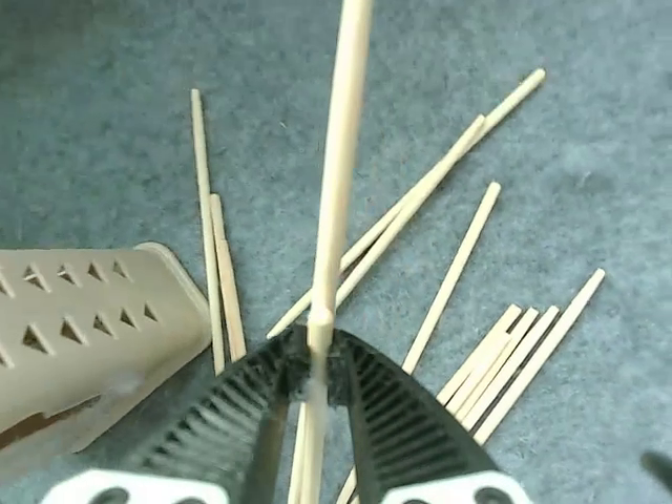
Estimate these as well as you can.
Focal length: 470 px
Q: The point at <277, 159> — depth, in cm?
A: It's roughly 26.0 centimetres from the lens.
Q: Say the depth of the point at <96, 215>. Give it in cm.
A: The point at <96, 215> sits about 29.2 centimetres away.
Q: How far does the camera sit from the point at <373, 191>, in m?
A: Depth: 0.247 metres.
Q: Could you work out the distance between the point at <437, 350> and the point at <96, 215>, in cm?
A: I'd say 21.9 centimetres.
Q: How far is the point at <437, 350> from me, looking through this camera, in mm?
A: The point at <437, 350> sits about 241 millimetres away.
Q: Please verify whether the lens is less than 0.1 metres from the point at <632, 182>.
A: nope
